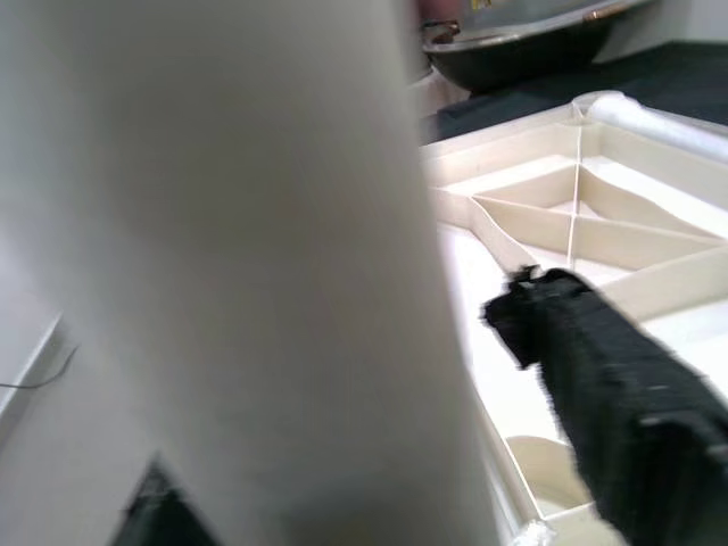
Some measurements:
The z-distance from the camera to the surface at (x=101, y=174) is five centimetres.
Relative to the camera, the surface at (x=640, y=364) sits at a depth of six centimetres.
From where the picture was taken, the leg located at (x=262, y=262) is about five centimetres away.
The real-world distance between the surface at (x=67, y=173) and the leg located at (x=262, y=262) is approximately two centimetres.
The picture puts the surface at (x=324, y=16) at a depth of five centimetres.
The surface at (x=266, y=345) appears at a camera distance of five centimetres.
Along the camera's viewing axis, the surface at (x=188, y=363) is five centimetres out.
